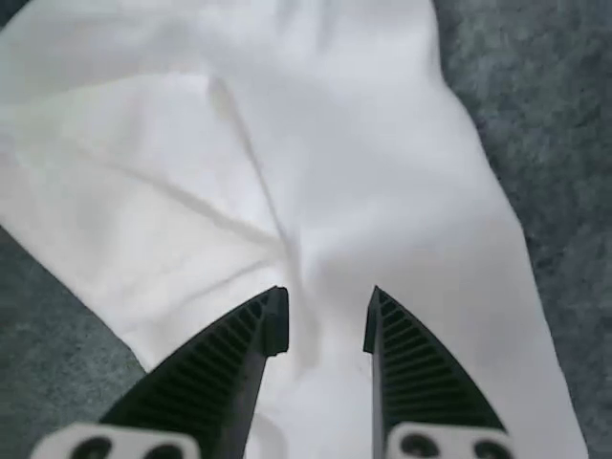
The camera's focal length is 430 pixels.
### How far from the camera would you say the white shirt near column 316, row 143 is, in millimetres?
132

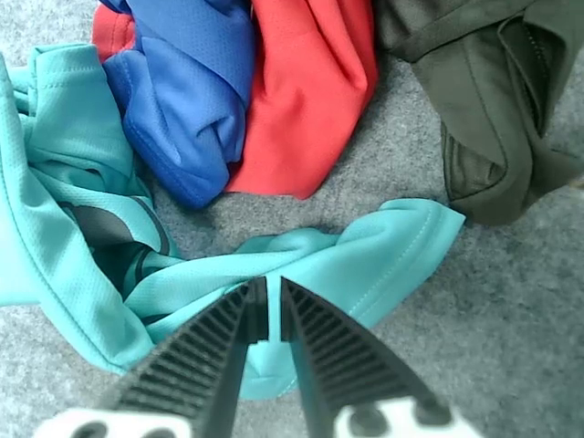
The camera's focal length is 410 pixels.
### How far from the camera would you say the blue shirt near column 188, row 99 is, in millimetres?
162

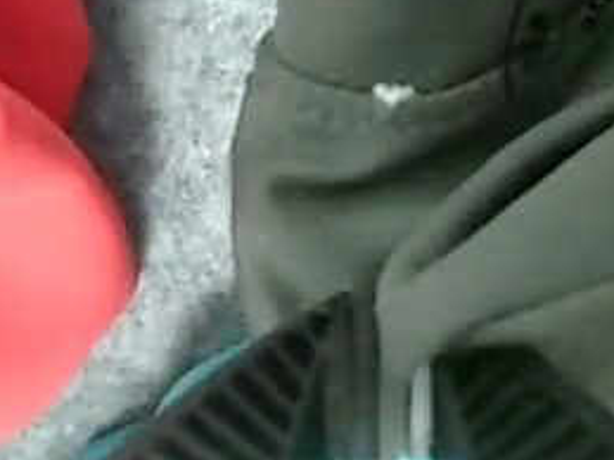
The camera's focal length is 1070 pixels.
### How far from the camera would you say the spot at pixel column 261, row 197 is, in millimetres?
158

